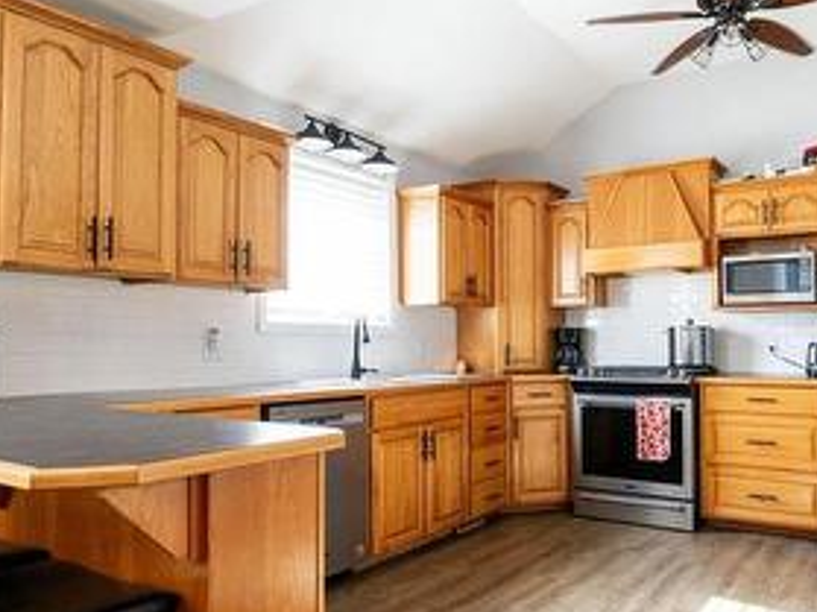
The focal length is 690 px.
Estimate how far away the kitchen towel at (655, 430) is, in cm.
424.2
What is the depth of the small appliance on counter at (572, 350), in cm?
515.6
